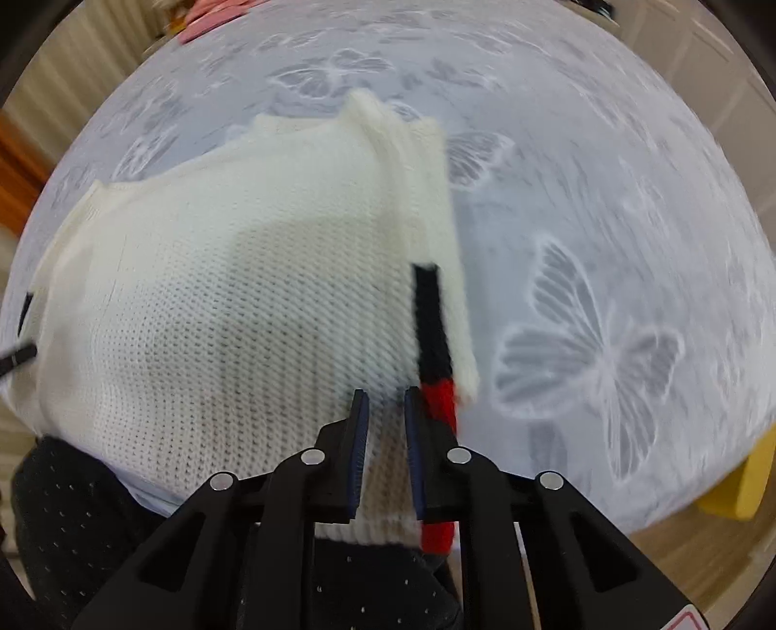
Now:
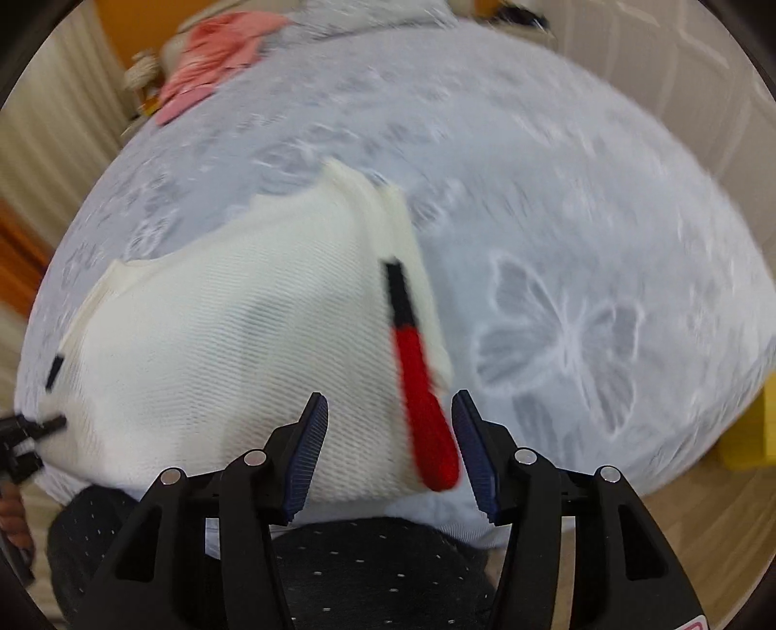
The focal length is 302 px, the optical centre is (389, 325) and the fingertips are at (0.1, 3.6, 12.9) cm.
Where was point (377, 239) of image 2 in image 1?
[405, 201]
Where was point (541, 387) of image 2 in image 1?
[566, 416]
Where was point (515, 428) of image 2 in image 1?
[525, 458]
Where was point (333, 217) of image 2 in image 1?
[350, 158]
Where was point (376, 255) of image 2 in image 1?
[402, 225]
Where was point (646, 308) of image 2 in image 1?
[686, 343]
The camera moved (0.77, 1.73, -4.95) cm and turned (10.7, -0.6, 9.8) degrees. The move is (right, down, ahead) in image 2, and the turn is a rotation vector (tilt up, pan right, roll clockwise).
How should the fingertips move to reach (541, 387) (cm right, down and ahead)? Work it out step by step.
In image 1: (566, 416)
Lens distortion: too large to triangulate
Estimated depth ~ 17.9 cm
Right of the camera ~ 10.1 cm
Down from the camera ~ 4.1 cm
Offset = (right, down, depth) - fingertips = (10.1, 4.1, 17.9) - (0.1, 3.6, 12.9) = (10.0, 0.5, 5.0) cm
Between the fingers? no
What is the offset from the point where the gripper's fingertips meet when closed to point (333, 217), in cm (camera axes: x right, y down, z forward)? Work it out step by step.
In image 1: (350, 158)
Lens distortion: too large to triangulate
Estimated depth ~ 22.0 cm
Right of the camera ~ -4.3 cm
Down from the camera ~ -8.3 cm
Offset = (right, down, depth) - fingertips = (-4.3, -8.3, 22.0) - (0.1, 3.6, 12.9) = (-4.4, -11.9, 9.1) cm
Between the fingers? no
